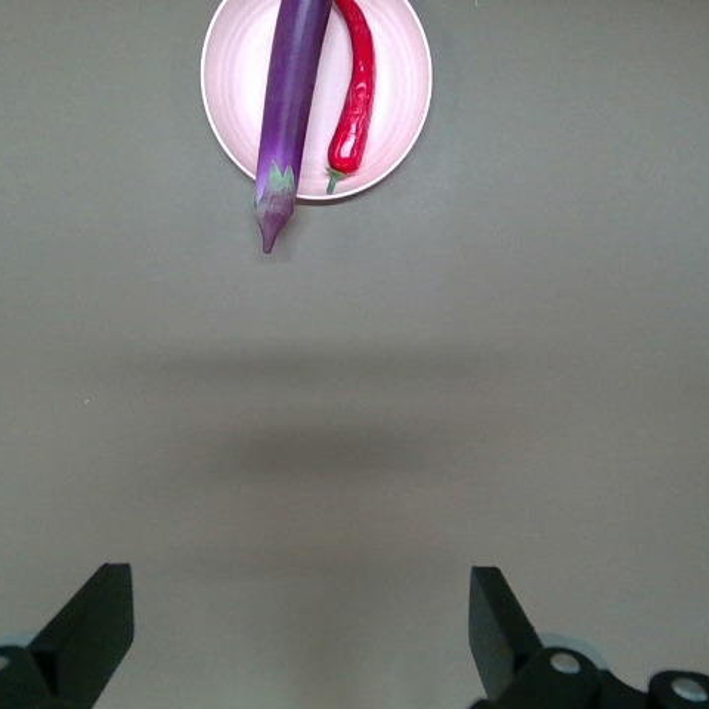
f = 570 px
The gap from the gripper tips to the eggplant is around thirty-nine centimetres.
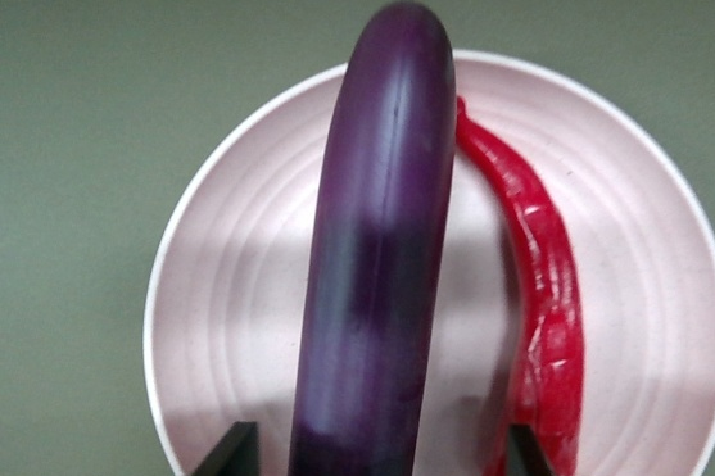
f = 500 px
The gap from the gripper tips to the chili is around five centimetres.
